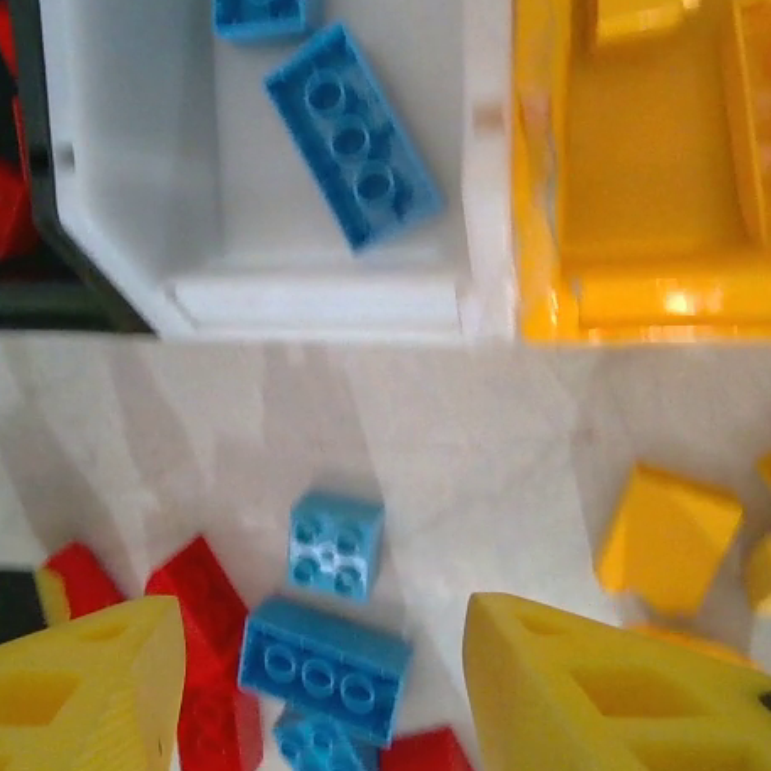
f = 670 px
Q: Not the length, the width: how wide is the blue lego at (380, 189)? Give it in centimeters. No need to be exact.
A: Close to 3 centimeters.
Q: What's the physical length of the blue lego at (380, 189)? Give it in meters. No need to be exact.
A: Estimated 0.06 meters.
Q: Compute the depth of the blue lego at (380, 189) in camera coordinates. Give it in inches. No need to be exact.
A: The blue lego at (380, 189) sits about 8 inches away.
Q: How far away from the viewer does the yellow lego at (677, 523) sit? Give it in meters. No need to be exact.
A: The depth is 0.20 meters.
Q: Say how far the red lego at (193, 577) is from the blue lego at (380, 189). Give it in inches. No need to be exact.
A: It comes to 7 inches.
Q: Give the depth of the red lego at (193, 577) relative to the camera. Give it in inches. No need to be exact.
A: I'd say 11 inches.
